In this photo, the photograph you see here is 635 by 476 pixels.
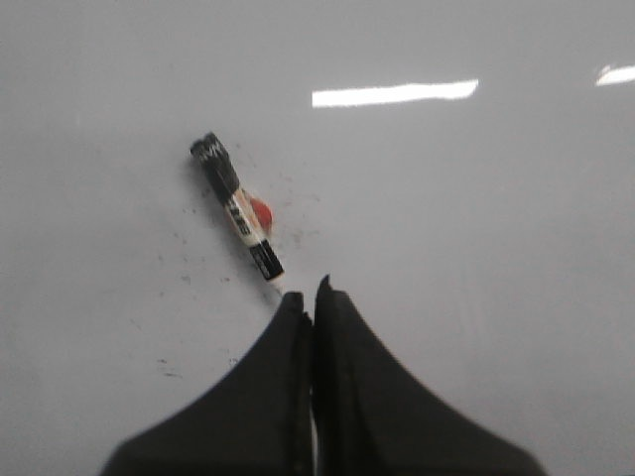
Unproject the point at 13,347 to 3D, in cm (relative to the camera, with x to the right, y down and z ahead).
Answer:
(-22.2, 9.6, 35.8)

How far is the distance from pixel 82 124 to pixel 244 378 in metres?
0.298

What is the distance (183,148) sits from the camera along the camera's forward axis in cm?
33.6

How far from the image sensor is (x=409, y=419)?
0.221 ft

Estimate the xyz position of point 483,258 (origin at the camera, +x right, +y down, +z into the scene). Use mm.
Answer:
(125, 32, 370)

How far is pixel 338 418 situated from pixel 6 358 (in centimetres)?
37.1

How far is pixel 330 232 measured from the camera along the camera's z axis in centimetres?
35.7

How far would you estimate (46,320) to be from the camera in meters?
0.355

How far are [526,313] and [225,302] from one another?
23.3 cm

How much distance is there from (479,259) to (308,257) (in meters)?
0.130

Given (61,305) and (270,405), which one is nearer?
(270,405)

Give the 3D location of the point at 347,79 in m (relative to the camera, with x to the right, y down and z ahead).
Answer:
(0.020, -0.093, 0.333)

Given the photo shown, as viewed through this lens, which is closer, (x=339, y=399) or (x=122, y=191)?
(x=339, y=399)

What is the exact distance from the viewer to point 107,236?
0.345 meters

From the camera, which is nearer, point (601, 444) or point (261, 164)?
point (261, 164)

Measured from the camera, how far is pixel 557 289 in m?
0.380

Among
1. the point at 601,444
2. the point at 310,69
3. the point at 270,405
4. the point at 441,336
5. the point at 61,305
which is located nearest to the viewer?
the point at 270,405

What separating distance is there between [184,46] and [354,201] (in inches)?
6.14

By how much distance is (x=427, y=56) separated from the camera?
1.092ft

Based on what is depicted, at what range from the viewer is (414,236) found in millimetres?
362

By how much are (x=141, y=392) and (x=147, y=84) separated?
22.6cm

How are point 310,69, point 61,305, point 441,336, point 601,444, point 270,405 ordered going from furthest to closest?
1. point 601,444
2. point 441,336
3. point 61,305
4. point 310,69
5. point 270,405

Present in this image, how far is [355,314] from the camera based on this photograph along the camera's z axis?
4.29 inches
